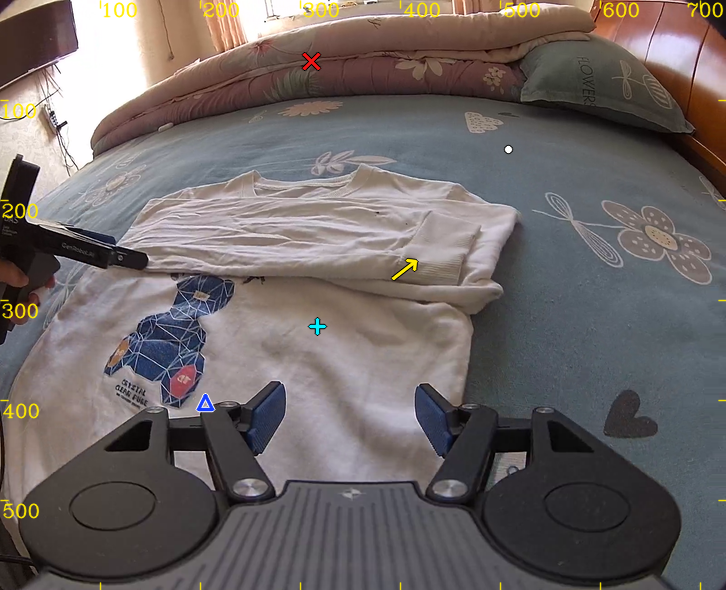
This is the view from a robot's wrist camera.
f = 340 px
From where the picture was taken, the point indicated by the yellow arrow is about 9.0in away.
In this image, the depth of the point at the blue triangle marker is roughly 7.8in.
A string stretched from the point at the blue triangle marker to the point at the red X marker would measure 35.8in.
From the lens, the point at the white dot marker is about 16.1in away.
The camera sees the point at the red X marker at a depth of 28.8in.
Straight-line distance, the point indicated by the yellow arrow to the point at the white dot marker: 12.7in.
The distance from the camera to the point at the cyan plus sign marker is 8.9in.
